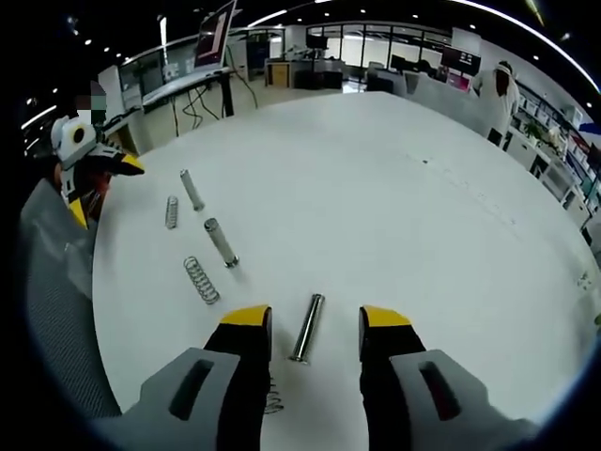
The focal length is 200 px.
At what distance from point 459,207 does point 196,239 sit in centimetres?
36.7

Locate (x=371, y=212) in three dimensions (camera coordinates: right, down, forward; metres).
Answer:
(0.076, -0.012, 0.231)

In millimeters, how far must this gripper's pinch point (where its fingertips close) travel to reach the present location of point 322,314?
31

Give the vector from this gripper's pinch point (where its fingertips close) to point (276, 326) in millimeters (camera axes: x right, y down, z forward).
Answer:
(-29, 22, 19)

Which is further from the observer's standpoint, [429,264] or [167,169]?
[167,169]

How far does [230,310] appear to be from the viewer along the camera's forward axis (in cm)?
15.2

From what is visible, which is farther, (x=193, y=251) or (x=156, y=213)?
(x=156, y=213)

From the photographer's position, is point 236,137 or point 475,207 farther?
point 236,137

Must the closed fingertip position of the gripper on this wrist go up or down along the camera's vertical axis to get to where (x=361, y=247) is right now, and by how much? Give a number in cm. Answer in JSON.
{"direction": "up", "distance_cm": 3.7}

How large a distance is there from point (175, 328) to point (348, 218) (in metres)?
0.217

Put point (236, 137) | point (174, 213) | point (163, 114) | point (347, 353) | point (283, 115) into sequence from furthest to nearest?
point (163, 114) > point (283, 115) > point (236, 137) > point (174, 213) > point (347, 353)

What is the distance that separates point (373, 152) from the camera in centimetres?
33.9

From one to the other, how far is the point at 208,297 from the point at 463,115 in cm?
111.2

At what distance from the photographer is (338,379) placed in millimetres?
114

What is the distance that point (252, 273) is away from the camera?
0.583 ft

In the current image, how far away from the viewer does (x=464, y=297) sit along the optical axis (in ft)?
0.491

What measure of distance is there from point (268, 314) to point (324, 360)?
7.0 centimetres

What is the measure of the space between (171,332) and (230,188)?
0.202 m

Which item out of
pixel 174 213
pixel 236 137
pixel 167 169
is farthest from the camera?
pixel 236 137

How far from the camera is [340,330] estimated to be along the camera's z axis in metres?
0.142

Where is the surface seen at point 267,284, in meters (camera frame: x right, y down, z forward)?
(-0.037, 0.055, 0.171)

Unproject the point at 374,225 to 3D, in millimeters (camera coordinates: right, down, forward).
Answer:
(75, 2, 218)

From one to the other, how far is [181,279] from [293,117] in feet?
1.485

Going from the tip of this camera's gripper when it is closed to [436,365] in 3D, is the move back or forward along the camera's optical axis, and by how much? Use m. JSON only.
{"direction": "back", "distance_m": 0.079}

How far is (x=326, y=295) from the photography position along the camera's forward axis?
163 millimetres

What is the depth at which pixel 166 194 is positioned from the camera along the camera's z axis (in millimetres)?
263

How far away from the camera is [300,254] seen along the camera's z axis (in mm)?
193
